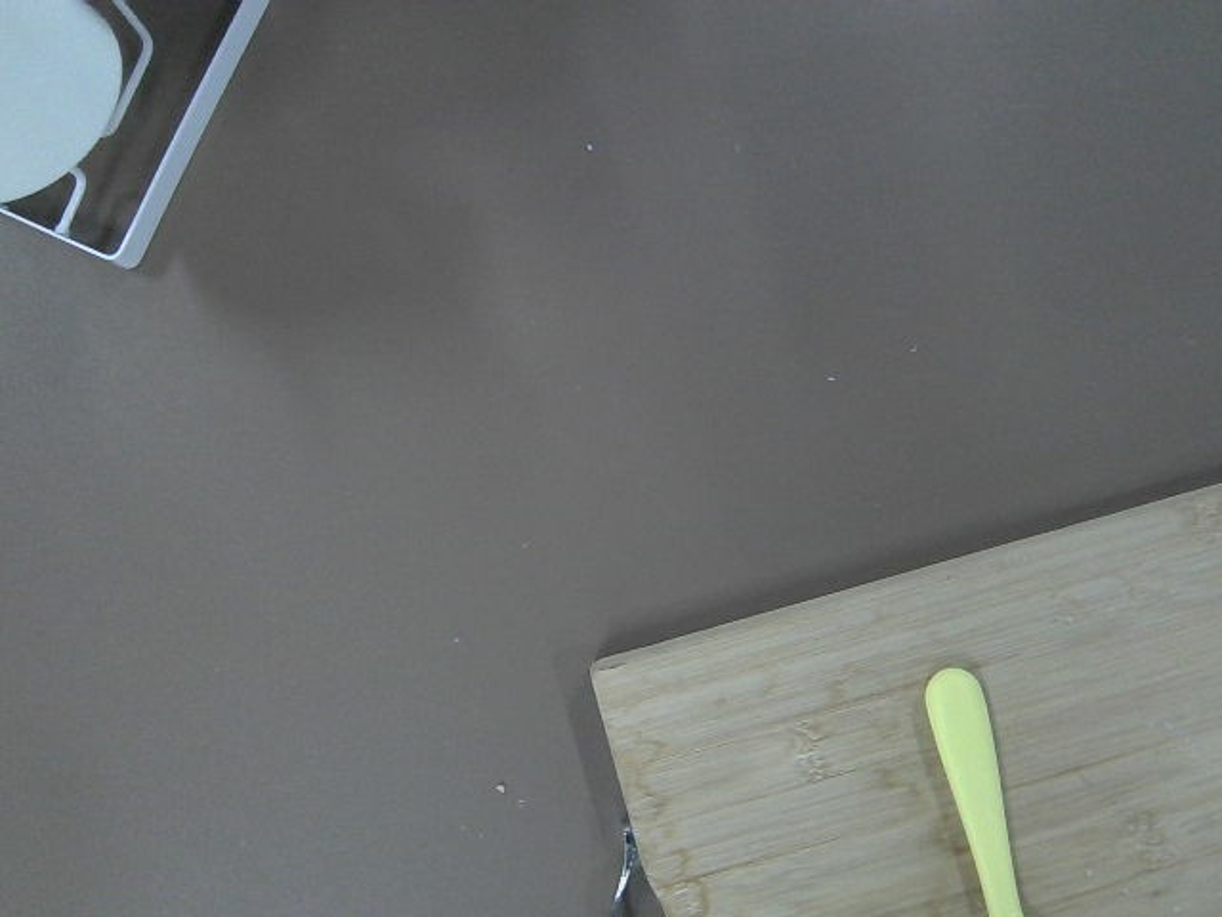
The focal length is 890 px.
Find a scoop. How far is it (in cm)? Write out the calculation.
Location: (957, 705)
Endpoints: (955, 799), (1001, 788)
Apparent span = sqrt((1001 - 955)^2 + (799 - 788)^2) = 47 px
True span ≈ 1.7 cm
Distance from the camera = focal length * true span / apparent span = 890 * 1.7 / 47 = 32.2 cm
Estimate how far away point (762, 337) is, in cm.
35.0
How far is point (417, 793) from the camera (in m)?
0.340
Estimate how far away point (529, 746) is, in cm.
34.1
